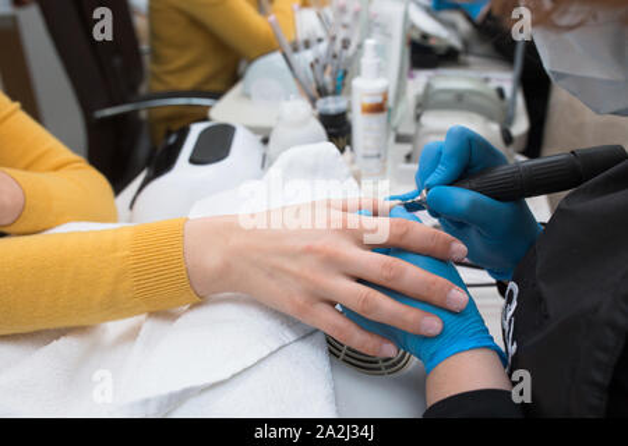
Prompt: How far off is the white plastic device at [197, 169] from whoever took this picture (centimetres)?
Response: About 74.2 cm.

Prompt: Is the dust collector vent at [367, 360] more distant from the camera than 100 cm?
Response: No.

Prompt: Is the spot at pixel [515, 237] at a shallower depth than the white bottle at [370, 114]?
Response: Yes.

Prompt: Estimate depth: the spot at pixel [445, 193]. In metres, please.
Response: About 0.576 m.

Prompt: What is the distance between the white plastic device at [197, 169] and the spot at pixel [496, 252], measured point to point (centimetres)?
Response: About 33.2 cm.

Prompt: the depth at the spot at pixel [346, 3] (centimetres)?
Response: About 92.1 cm.

